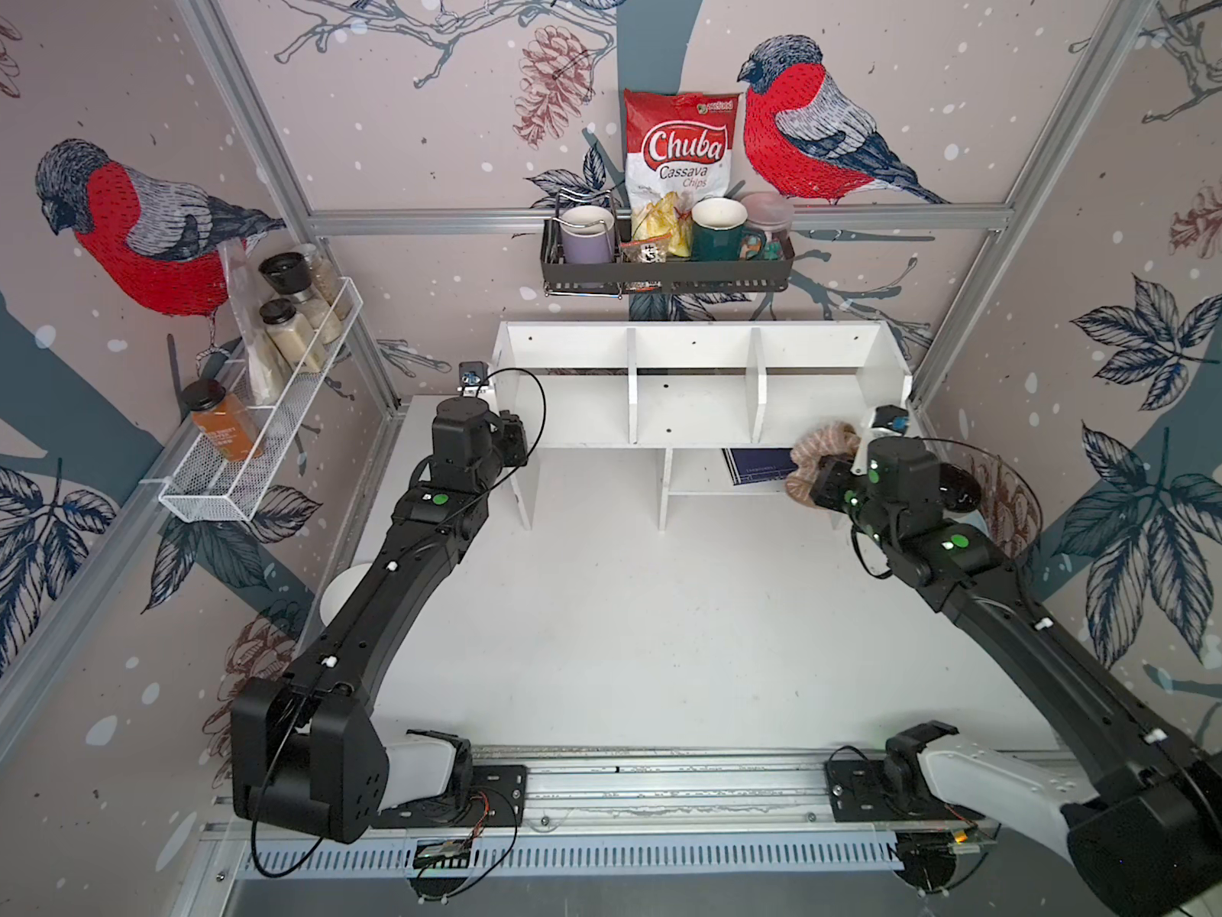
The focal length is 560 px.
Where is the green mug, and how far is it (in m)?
(719, 231), 0.811 m
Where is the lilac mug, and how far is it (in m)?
(587, 231), 0.816 m
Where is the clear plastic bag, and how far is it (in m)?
(263, 383), 0.714 m
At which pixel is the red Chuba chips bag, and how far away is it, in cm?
(686, 150), 80.5 cm
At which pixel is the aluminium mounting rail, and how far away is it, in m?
(622, 793), 0.759 m
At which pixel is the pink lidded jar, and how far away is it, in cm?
(771, 215), 85.7 cm
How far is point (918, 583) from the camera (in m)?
0.541
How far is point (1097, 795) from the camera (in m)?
0.469
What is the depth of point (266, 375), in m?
0.715
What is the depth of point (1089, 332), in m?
0.817
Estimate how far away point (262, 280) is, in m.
0.785
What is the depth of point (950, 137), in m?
0.868
